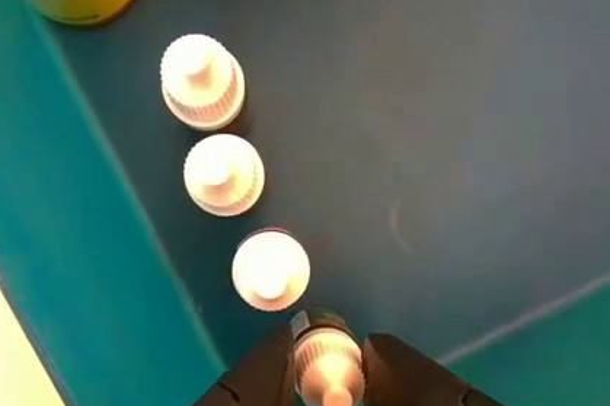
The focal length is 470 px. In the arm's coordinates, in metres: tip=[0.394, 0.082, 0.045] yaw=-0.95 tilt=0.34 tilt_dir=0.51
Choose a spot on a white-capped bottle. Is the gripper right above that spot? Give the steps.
White-capped bottle: at (329, 367)
Spot straight below the gripper: (334, 347)
Offset right in the image ≈ -0.003 m
Offset up in the image ≈ -0.002 m
Image right, in the arm's axes = (cos(yaw), sin(yaw)) = (cos(-0.95), sin(-0.95)) = (0.582, -0.813)
Image up, in the arm's axes = (-sin(yaw), cos(yaw)) = (0.813, 0.582)
Move = offset right * image right + offset up * image up = -0.003 * (0.582, -0.813) + (-0.002) * (0.813, 0.582) = (-0.003, 0.001) m
Target = tip + move = (0.394, 0.082) + (-0.003, 0.001) = (0.391, 0.083) m
Length of the move = sqrt((-0.003)^2 + 0.001^2) = 0.003 m
Lined up (within 0.02 m)? 0.003 < 0.02, so yes
